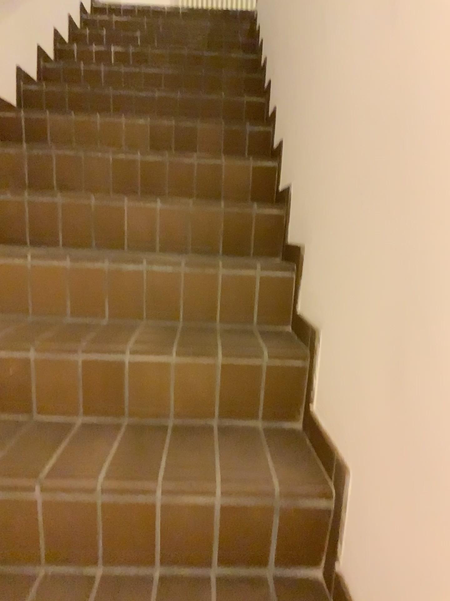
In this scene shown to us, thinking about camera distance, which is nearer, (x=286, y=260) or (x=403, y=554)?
(x=403, y=554)

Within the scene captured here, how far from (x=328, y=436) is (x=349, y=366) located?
0.19 m

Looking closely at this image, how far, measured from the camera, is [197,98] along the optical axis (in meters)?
2.39

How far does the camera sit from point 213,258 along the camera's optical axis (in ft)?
5.01

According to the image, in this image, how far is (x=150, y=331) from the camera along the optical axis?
1238 mm

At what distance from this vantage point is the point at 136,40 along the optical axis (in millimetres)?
3049

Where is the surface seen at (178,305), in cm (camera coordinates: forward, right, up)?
(141, -13, -3)

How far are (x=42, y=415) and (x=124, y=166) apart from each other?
109 cm

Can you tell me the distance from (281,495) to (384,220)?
1.77 ft

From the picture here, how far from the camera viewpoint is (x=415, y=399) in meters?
0.61

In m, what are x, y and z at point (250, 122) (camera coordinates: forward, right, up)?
(2.29, 0.12, 0.78)

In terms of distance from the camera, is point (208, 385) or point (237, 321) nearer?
point (208, 385)

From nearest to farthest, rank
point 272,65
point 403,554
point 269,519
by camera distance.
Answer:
point 403,554, point 269,519, point 272,65

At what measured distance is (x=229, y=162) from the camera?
6.48 feet

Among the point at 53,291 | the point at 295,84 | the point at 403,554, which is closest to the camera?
the point at 403,554

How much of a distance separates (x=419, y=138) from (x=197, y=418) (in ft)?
2.61

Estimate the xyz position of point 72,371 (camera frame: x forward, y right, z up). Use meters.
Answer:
(1.14, -0.35, -0.18)

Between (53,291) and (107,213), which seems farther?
(107,213)

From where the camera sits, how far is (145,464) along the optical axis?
0.98 metres

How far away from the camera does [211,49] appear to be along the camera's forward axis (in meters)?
3.00

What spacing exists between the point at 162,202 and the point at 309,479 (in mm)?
1066

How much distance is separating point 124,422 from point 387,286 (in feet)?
2.23

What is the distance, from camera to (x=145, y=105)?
229 cm
